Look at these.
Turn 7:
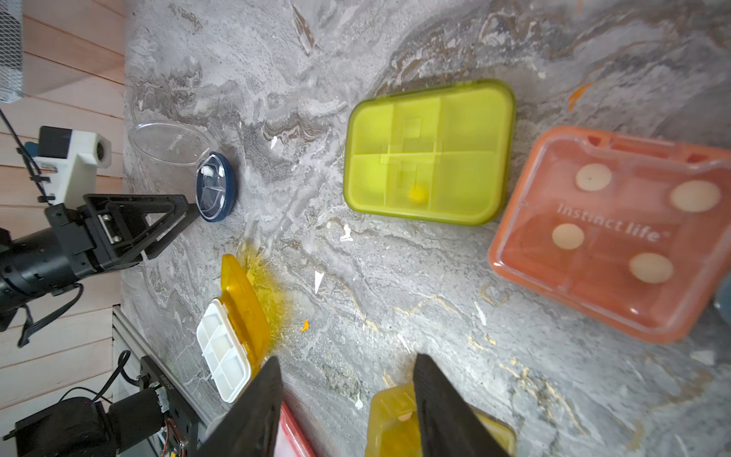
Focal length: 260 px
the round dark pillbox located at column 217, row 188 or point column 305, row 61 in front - point column 305, row 61
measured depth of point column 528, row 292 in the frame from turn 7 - 14 centimeters
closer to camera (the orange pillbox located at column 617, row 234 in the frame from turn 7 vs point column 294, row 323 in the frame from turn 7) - the orange pillbox located at column 617, row 234 in the frame from turn 7
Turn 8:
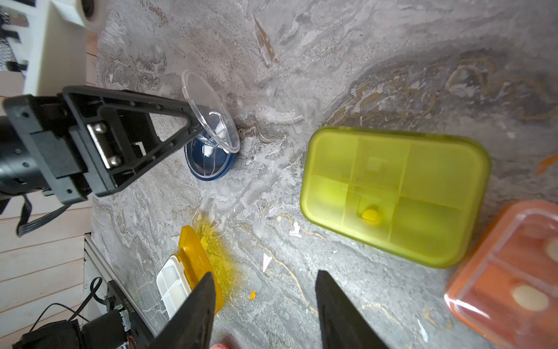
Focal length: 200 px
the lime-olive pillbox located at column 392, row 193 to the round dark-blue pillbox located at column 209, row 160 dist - 18 centimeters
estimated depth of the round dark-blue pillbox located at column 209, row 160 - 22 centimeters
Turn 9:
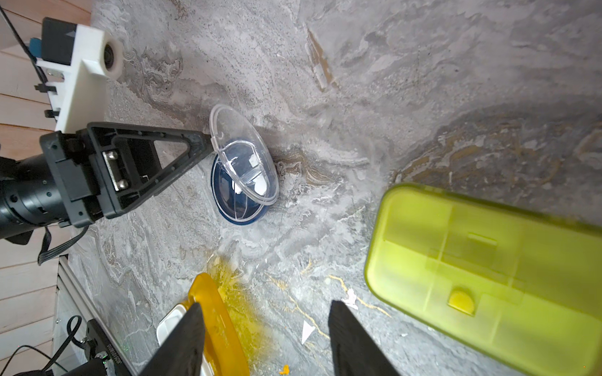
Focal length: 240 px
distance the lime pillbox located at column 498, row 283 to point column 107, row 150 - 23 centimeters
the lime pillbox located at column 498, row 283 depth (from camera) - 13 centimeters
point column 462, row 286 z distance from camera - 14 centimeters
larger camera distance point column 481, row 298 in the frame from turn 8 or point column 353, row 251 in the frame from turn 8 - point column 353, row 251 in the frame from turn 8
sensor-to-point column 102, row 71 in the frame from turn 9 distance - 16 centimeters
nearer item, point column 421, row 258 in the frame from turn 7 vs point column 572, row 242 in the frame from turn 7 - point column 572, row 242 in the frame from turn 7
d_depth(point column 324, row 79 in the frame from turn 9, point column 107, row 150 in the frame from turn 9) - 5 centimeters
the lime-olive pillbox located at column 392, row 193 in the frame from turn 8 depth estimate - 12 centimeters
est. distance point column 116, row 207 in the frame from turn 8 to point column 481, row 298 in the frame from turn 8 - 54 centimeters
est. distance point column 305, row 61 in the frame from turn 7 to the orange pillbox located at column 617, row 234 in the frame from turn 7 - 24 centimeters
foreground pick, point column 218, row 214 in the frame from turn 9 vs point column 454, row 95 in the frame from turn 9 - point column 454, row 95 in the frame from turn 9
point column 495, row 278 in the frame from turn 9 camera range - 13 centimeters
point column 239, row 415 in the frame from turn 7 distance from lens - 7 centimeters
